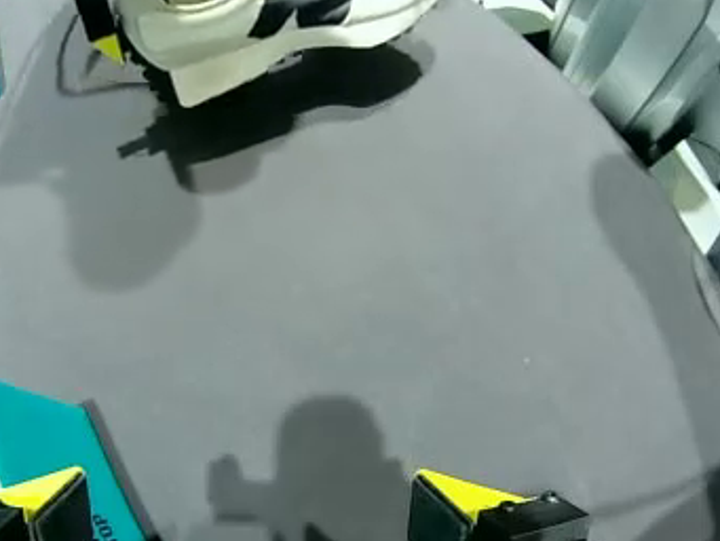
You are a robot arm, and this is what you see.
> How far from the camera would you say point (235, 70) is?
It's about 30.9 cm away.
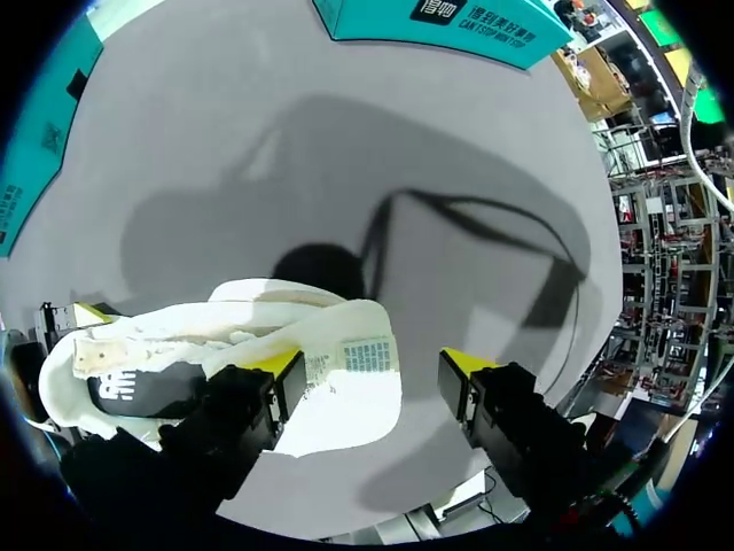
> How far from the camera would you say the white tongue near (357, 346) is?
It's about 11.4 cm away.
